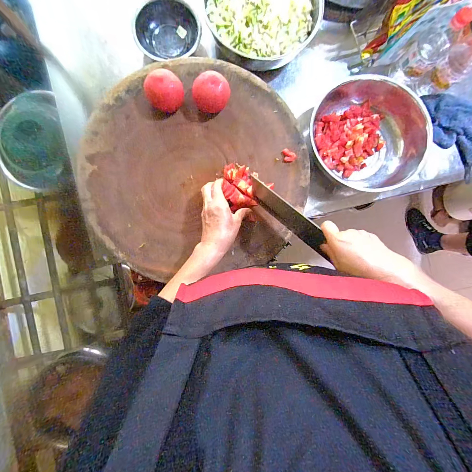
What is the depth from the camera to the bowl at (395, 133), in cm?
56.9
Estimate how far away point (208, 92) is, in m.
0.464
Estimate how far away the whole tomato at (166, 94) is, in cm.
48.5
